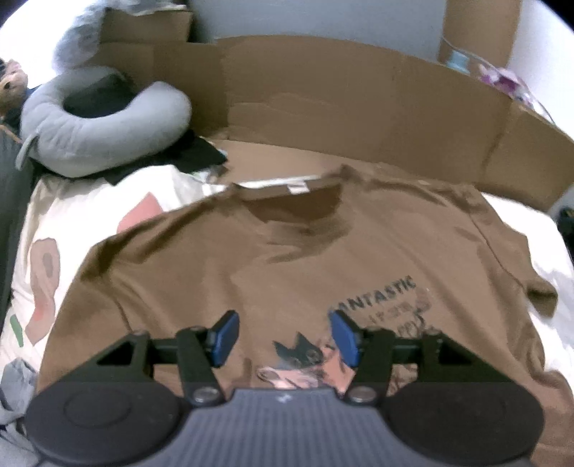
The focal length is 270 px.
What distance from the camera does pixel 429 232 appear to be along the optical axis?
32.5 cm

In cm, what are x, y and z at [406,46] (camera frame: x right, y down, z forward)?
(20.2, -34.5, 32.5)

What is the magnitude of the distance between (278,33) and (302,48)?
0.183ft

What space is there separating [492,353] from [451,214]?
21.0cm

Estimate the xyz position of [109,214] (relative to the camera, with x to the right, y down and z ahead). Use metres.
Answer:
(-0.210, -0.039, 0.260)

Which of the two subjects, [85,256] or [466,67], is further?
[466,67]

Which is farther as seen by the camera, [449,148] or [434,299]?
[449,148]

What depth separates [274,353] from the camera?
0.754 ft

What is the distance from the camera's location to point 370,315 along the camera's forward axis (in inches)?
10.34

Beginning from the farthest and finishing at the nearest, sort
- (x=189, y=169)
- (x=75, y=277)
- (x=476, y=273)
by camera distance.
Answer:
(x=189, y=169) → (x=476, y=273) → (x=75, y=277)

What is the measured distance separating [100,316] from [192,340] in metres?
0.214

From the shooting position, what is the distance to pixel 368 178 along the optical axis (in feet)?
1.223

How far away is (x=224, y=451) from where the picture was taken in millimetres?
38

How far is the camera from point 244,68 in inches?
15.00

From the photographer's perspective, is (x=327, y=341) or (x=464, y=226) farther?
(x=464, y=226)

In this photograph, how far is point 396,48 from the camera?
0.331 metres

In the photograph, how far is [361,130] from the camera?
1.396 ft

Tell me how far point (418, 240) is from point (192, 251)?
278 mm

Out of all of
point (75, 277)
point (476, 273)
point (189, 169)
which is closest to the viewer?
point (75, 277)

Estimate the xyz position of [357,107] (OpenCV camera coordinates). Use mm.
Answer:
(115, -238, 394)

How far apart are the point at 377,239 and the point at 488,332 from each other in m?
0.186

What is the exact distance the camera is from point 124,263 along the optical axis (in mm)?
258

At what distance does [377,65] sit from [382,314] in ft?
1.179
